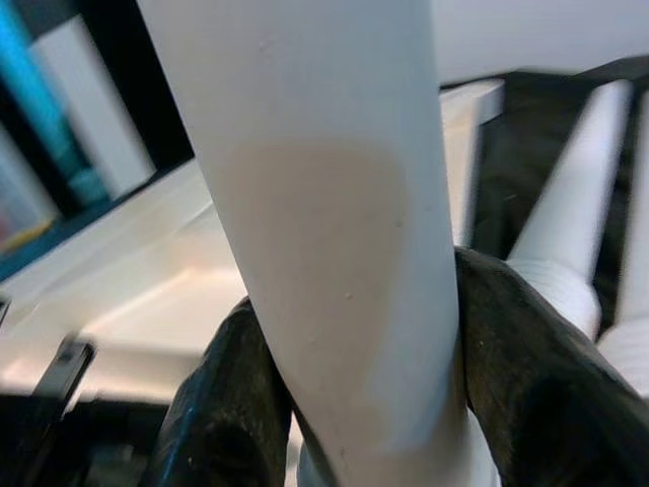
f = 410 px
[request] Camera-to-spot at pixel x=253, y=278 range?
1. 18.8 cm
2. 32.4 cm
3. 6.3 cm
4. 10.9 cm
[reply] 3
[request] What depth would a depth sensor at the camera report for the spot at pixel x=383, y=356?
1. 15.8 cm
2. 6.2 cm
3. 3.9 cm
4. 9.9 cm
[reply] 2
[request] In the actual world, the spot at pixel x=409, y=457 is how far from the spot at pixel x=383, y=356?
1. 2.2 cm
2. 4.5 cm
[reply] 1
